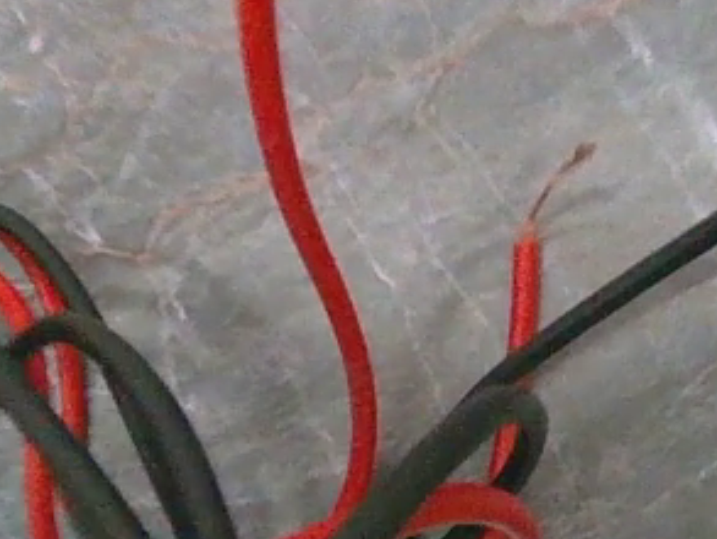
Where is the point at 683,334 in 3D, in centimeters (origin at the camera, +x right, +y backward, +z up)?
(4.0, -11.7, -0.8)

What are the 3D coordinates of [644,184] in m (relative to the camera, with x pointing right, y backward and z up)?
(0.036, -0.121, 0.010)

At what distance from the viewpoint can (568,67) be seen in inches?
4.97

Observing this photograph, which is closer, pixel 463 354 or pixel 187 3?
pixel 463 354

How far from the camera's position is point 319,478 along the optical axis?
13.0 centimetres

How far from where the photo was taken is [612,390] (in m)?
0.119

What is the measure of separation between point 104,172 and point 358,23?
45 millimetres

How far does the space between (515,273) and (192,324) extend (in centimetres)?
4.7

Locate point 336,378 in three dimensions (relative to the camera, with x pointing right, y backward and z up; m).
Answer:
(-0.003, -0.131, -0.015)

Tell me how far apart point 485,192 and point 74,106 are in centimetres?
6.7

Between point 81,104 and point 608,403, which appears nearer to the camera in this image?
point 608,403

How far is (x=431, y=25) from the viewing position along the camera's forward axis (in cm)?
13.3

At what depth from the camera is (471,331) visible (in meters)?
0.126

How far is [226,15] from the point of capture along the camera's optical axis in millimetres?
144

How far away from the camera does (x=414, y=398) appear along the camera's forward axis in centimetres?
12.7

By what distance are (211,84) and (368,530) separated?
0.088m

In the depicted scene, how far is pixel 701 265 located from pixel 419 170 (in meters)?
0.038

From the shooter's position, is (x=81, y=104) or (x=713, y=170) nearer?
(x=713, y=170)

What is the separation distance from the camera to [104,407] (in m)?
0.142

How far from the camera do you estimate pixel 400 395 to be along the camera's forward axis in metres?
0.128
